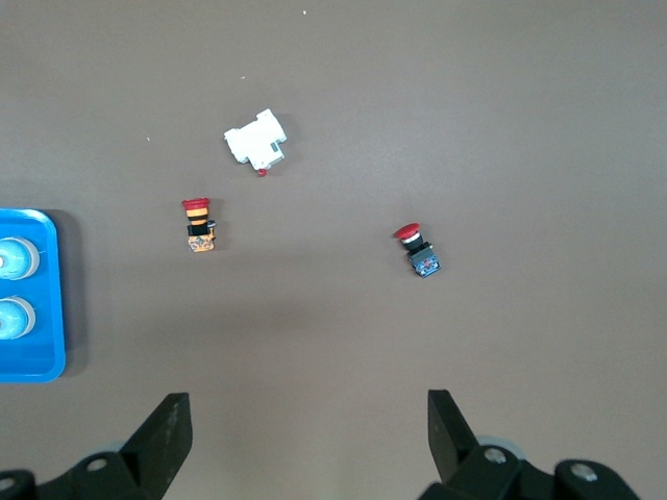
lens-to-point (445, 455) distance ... 124 millimeters
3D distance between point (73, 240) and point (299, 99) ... 405 millimeters
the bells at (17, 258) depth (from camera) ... 577 millimeters
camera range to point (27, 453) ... 655 millimeters
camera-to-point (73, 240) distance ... 612 millimeters
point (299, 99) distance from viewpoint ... 592 millimeters
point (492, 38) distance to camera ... 586 millimeters
